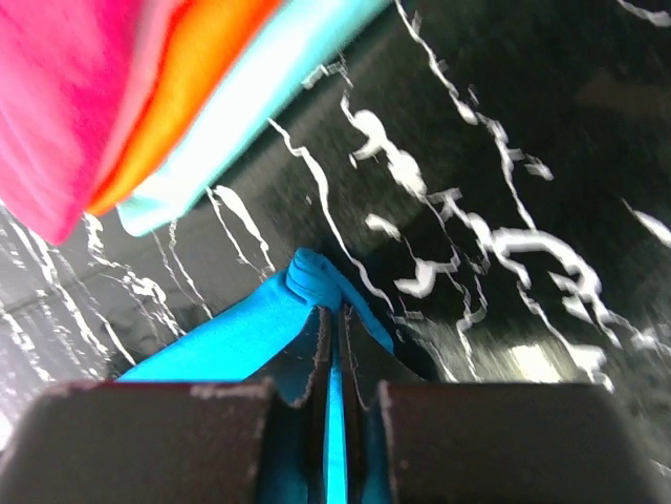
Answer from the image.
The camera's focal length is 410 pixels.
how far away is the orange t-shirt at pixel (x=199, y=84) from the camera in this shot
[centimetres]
The depth is 10.5 cm.

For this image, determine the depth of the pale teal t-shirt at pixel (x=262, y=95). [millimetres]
The depth is 115 mm.

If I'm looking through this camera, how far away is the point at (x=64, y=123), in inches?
I'd say 3.9 in.

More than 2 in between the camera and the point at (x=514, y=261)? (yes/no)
Yes.

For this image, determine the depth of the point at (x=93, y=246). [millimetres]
The depth is 252 mm.

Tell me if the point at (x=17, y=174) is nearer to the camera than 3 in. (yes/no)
No.

